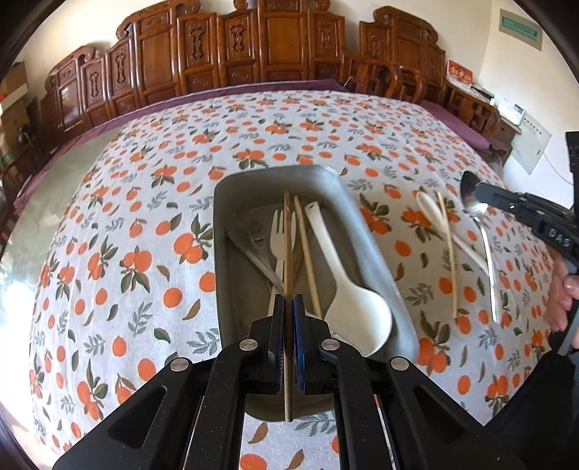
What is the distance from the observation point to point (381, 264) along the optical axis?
0.156 meters

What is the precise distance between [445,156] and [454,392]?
1.501 ft

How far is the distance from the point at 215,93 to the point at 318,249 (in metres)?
1.071

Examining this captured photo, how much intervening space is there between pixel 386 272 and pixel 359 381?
111mm

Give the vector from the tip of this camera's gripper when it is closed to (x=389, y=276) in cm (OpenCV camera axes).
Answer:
(7.3, -1.3, 1.7)

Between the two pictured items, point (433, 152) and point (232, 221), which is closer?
point (232, 221)

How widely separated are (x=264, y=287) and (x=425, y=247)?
0.191 meters

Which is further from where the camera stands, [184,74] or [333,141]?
[184,74]

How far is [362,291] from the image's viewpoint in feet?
0.582

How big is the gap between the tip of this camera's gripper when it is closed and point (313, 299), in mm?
60

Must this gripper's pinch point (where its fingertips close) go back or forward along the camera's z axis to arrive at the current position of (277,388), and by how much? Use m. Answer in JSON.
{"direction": "back", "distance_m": 0.071}

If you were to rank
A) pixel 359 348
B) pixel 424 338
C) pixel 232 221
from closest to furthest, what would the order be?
pixel 359 348, pixel 424 338, pixel 232 221

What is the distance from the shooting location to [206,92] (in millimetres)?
891

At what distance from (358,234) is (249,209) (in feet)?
0.411

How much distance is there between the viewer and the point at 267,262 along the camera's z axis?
21.0 cm

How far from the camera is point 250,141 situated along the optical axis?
34.8 centimetres

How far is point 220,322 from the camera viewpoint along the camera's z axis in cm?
12.7

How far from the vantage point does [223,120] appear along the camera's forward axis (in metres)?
0.406

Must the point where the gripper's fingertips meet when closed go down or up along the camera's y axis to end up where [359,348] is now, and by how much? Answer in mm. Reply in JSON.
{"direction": "down", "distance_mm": 41}

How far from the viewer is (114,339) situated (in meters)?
0.158

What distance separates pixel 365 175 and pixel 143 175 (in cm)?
35.4

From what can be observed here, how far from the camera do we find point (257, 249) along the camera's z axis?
22.1 centimetres

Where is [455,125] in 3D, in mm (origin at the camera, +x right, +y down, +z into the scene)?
(879, -634, 798)

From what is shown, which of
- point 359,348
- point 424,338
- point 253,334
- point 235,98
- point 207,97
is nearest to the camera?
point 253,334

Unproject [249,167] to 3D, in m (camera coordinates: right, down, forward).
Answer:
(-0.057, -0.112, 0.303)

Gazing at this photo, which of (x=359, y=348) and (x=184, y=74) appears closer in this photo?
(x=359, y=348)

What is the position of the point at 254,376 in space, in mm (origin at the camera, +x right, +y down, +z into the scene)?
(-11, 42, 62)
